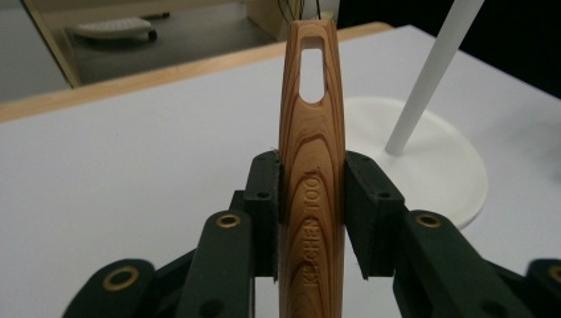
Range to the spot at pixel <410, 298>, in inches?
It's 2.6 in away.
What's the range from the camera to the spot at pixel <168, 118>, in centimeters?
I'd estimate 36.3 cm.
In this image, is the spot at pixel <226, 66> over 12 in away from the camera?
Yes.
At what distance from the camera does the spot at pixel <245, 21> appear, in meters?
Maybe 2.034 m.
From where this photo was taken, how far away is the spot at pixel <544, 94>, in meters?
I'd estimate 0.455 m.
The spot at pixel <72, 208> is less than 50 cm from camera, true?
Yes.
